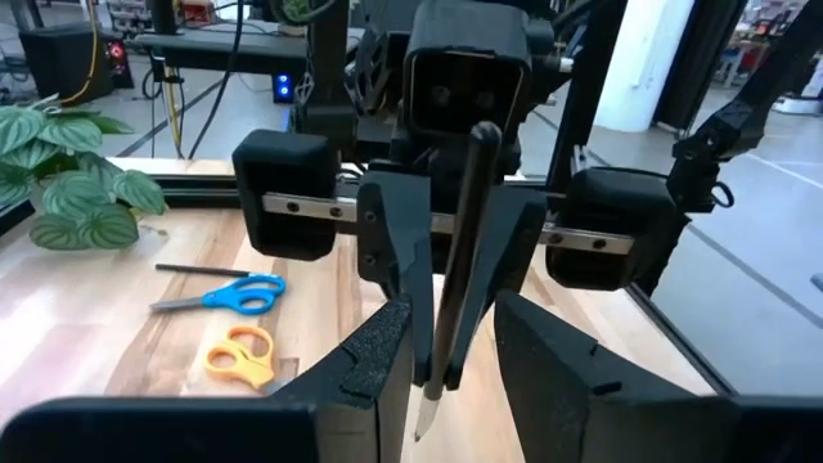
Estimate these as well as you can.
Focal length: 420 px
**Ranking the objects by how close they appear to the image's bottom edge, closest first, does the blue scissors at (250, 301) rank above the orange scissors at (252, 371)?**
no

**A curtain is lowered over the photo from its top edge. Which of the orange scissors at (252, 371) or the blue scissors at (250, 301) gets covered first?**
the blue scissors

